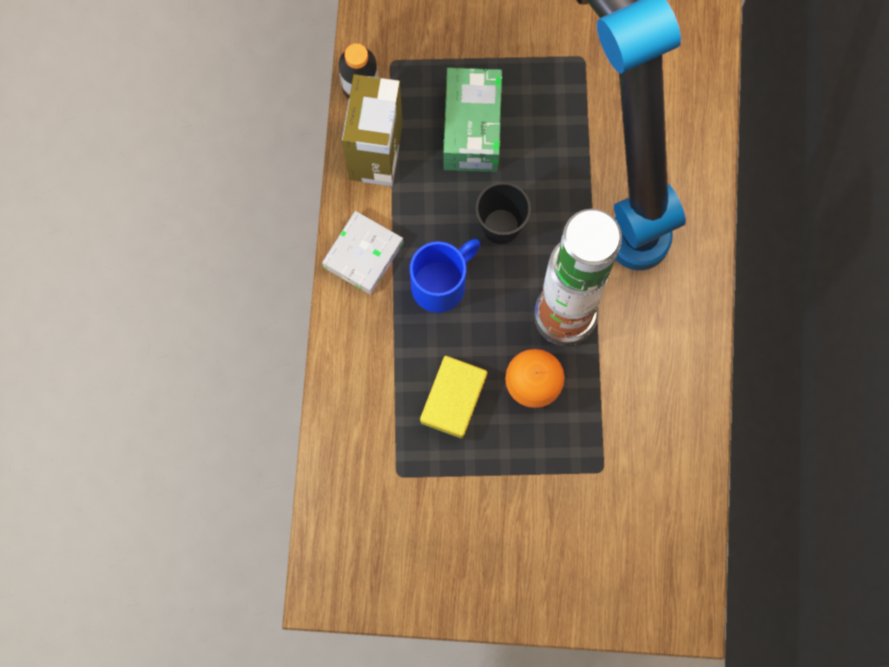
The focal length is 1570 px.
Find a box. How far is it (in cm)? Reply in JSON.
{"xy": [363, 253], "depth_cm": 212.8}
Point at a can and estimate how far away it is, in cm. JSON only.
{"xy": [588, 249], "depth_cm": 176.4}
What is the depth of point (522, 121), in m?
2.200
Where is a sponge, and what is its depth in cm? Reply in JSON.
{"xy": [453, 397], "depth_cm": 207.9}
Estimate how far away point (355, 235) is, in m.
2.134
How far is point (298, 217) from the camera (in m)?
2.829
